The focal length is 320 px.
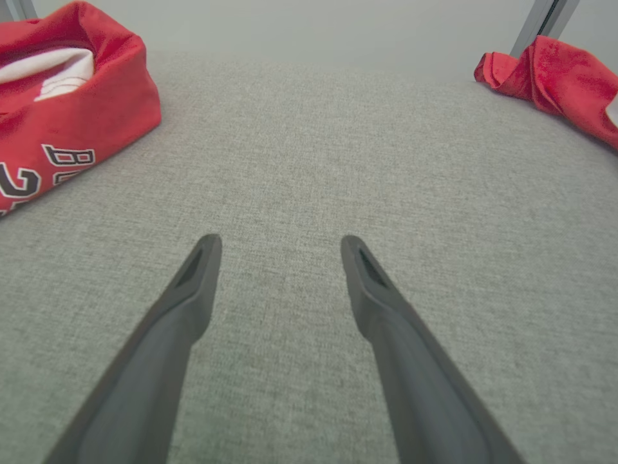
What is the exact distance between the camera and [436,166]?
19.8cm

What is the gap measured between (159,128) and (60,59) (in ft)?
0.21

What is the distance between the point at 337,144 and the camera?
0.21m

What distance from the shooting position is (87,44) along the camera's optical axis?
17.1 centimetres

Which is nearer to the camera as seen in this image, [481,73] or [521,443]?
[521,443]

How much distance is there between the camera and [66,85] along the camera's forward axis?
0.15 meters

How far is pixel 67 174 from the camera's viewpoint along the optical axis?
0.16 metres

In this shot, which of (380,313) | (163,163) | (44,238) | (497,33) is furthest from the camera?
(497,33)

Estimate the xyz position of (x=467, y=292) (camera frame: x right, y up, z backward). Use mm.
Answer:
(68, -26, -140)

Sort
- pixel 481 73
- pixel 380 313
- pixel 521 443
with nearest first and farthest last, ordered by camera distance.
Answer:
pixel 380 313
pixel 521 443
pixel 481 73

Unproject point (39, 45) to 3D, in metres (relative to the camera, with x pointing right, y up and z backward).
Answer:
(-0.157, 0.109, -0.164)

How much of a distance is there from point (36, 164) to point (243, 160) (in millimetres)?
106

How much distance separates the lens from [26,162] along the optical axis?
14.4 cm

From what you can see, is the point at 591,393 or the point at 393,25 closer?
the point at 591,393

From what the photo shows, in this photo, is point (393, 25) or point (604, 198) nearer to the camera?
point (604, 198)

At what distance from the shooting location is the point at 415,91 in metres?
0.29

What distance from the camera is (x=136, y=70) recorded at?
0.18m

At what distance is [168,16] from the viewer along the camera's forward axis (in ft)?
1.97

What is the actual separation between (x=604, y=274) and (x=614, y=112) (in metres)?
0.15

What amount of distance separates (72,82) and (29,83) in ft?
0.11

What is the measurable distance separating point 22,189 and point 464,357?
215 millimetres

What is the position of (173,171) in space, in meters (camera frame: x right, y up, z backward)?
(-0.079, 0.036, -0.179)

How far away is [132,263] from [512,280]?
0.17 m
